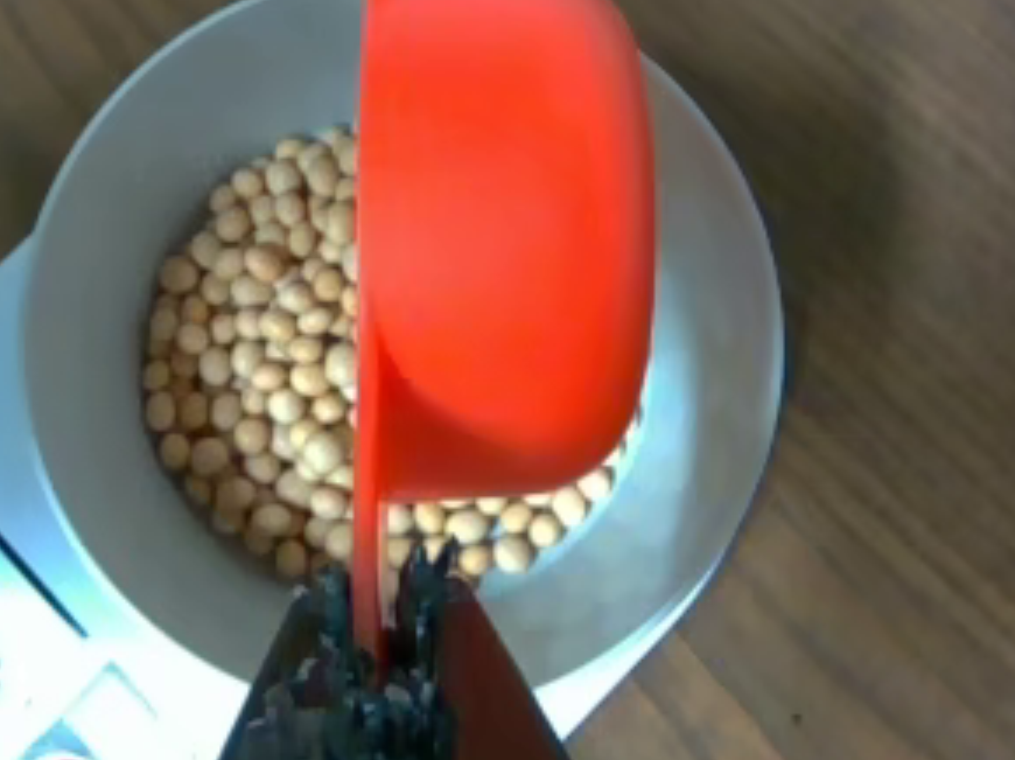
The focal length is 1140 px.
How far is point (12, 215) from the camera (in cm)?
27.2
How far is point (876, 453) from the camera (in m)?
0.250
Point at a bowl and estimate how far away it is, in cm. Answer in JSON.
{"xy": [257, 71], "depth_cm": 20.1}
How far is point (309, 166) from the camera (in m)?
0.214
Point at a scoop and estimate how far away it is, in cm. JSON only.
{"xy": [505, 232], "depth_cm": 9.5}
